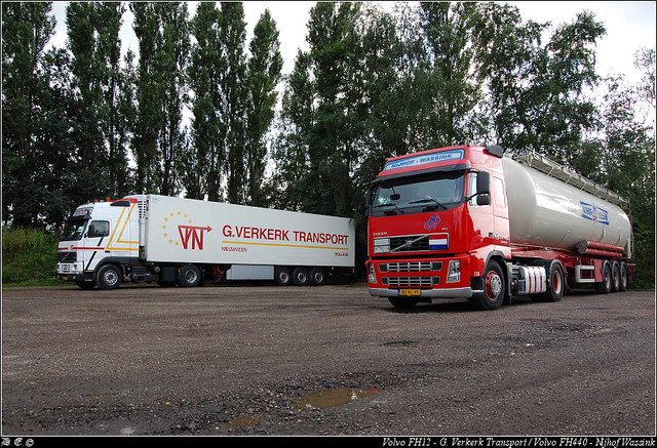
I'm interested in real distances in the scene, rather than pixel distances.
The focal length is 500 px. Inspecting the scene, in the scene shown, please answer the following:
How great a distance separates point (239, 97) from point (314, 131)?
5301mm

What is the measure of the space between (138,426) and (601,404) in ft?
10.7

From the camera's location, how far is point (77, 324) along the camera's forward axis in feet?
26.0

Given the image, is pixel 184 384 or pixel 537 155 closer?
pixel 184 384

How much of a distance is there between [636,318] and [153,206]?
16.4 meters

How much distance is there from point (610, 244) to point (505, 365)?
15.4m

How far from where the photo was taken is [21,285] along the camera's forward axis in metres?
21.6

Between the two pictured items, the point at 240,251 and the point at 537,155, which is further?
the point at 240,251

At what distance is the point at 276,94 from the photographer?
106 ft

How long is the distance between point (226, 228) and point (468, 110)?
1429 cm

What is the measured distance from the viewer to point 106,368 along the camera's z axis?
186 inches

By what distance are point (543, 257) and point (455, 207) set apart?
4770 millimetres

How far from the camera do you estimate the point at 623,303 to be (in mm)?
12367

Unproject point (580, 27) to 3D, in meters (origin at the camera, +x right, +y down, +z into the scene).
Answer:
(13.72, -10.73, 26.97)

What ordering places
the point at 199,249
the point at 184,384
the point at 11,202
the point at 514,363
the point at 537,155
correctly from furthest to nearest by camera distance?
the point at 11,202 → the point at 199,249 → the point at 537,155 → the point at 514,363 → the point at 184,384

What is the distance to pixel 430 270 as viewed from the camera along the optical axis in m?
10.1

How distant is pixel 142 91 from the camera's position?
93.6 feet

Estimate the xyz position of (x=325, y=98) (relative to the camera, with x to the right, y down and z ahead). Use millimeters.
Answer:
(-163, -7965, 31500)

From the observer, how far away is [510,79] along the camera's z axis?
28016 millimetres

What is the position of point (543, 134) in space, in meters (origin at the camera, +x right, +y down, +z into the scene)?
(11.40, -4.74, 26.27)

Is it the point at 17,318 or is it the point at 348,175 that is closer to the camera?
the point at 17,318

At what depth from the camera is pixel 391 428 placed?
3.13 metres

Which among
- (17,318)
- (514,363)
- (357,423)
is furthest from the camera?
(17,318)
